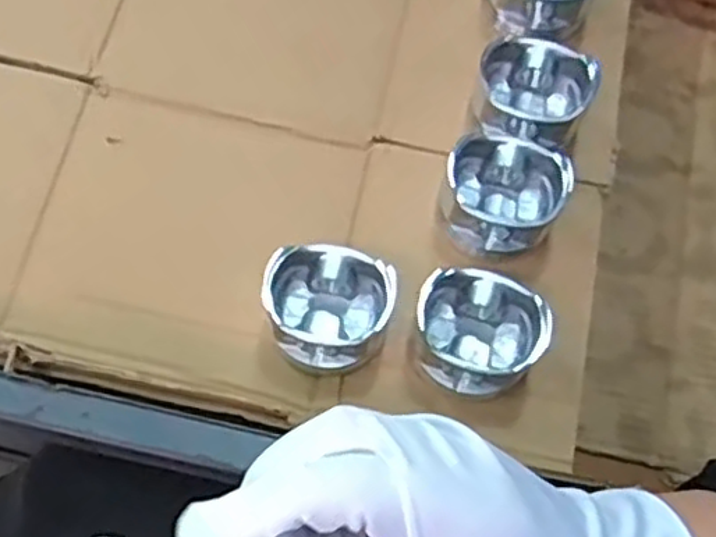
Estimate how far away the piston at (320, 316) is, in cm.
51.3
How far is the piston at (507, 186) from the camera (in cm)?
53.7
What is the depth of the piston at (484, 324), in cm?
50.5
